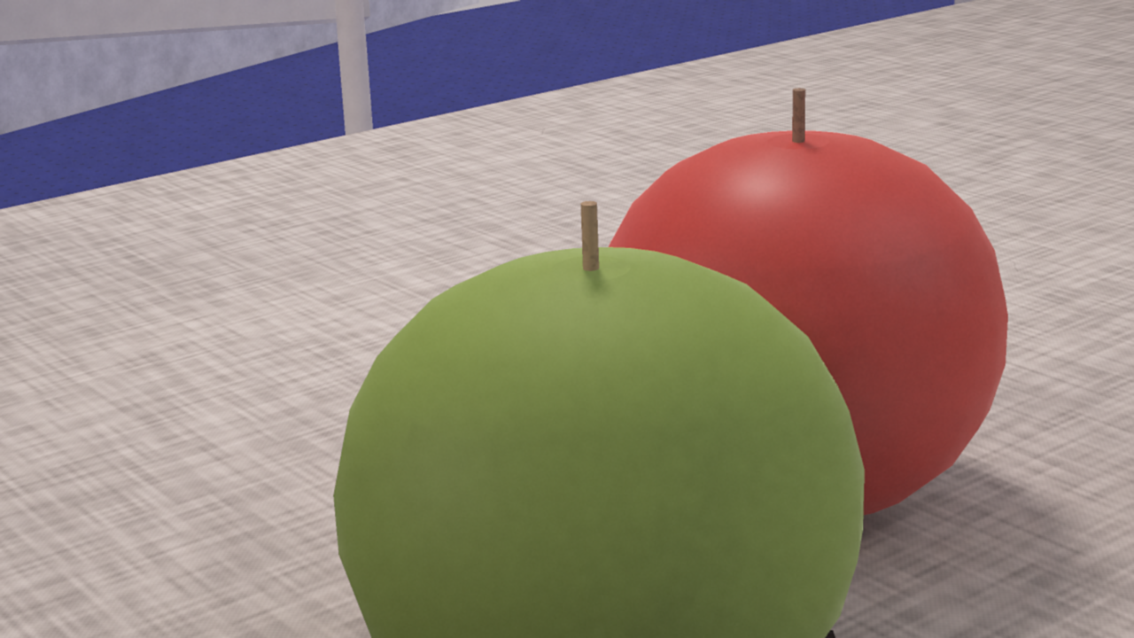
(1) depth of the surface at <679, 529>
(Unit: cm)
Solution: 24.2
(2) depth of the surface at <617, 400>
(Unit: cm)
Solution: 24.5
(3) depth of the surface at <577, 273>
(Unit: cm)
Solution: 26.7
